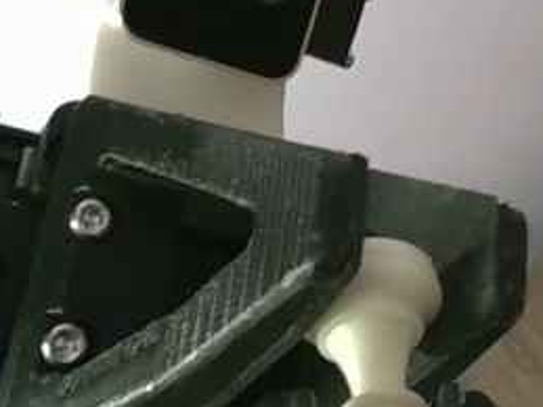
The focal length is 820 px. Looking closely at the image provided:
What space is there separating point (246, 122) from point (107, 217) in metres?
0.053

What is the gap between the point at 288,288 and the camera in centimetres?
9.5

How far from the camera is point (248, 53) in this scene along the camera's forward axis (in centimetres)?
18.3

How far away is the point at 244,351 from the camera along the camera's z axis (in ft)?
0.343

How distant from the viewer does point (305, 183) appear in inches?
3.76

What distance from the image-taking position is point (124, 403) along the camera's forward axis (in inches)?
4.65

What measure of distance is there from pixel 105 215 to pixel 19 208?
2.5 centimetres

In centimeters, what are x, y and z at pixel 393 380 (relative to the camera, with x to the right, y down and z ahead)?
(1.4, 2.0, 9.5)

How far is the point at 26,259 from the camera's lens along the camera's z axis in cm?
15.8

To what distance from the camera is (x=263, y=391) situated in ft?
0.499

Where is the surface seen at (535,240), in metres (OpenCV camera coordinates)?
(0.236, 0.033, 0.714)

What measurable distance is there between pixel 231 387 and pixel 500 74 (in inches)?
24.54

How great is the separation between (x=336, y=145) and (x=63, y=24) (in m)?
0.243

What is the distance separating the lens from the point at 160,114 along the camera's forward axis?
0.445 ft

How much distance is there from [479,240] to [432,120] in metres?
0.608

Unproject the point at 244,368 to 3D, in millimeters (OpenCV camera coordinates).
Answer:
(-3, 21, 108)

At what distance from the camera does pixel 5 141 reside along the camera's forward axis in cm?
17.1
